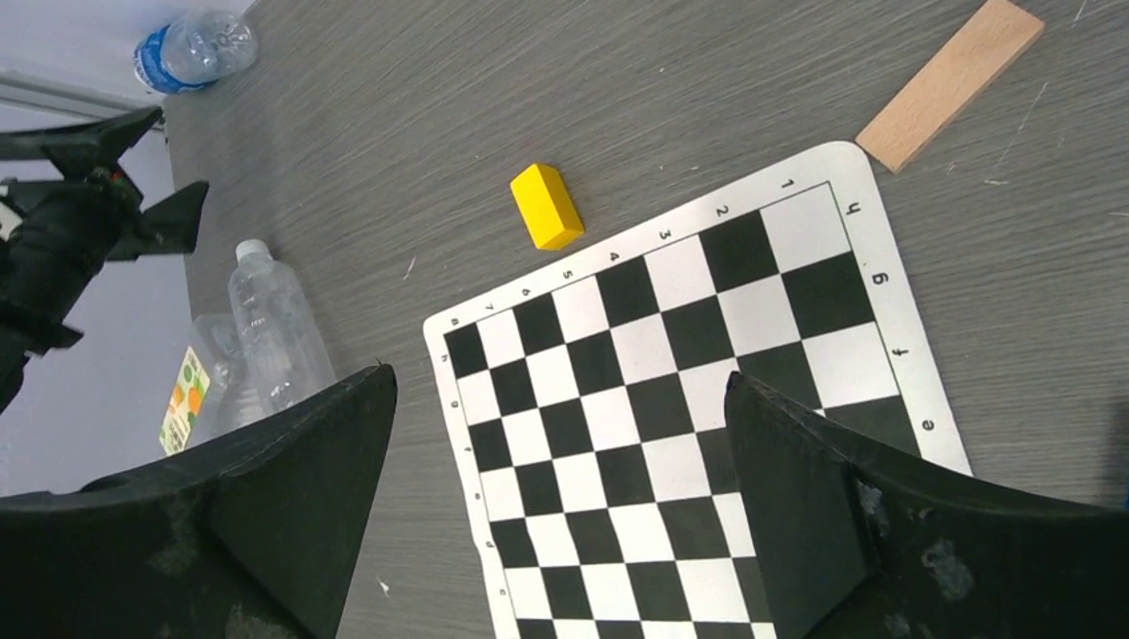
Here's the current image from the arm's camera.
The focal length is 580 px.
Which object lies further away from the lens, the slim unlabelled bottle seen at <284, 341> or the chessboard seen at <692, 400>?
slim unlabelled bottle
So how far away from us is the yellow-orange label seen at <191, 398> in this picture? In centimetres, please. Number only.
54.9
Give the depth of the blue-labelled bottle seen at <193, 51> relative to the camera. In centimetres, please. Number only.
59.1
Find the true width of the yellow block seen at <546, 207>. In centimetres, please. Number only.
3.5
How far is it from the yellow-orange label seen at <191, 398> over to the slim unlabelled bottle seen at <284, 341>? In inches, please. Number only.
5.2
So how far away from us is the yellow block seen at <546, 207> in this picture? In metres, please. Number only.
0.366
